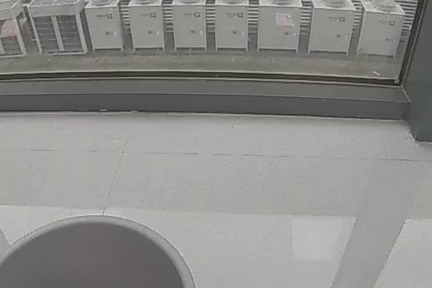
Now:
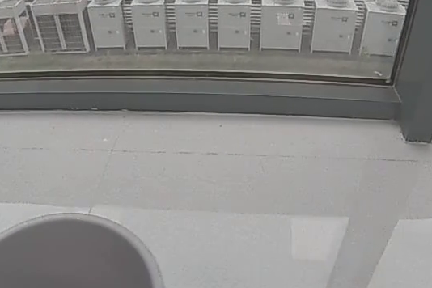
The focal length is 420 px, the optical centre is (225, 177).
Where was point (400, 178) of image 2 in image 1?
[408, 177]
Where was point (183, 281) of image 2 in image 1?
[197, 282]
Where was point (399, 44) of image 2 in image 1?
[405, 45]
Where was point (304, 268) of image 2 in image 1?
[317, 267]
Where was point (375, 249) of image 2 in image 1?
[386, 248]
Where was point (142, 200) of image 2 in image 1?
[152, 201]
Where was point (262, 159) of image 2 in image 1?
[270, 160]
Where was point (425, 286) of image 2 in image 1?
out of view
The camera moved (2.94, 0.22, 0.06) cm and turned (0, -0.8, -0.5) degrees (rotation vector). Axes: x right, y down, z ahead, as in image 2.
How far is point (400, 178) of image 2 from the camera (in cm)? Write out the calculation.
In image 1: (408, 177)
Lens distortion: too large to triangulate
Depth ≈ 80.6 cm
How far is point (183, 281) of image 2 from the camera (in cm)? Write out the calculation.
In image 1: (197, 282)
Lens distortion: small
Corrected for the turn = (197, 282) rotated by (0, 0.8, 0.5) degrees = (202, 282)
Shift in x = 202 - 183 = 19 px
Pixels from centre = 202 - 225 = -23 px
Depth = (focal length × move right - pixels from centre × move ahead) / shift = (420 × 2.94 - (-23) × 0.06) / 19 = (1234.8 - (-1.38)) / 19 = 1236.18 / 19 = 65.1 cm
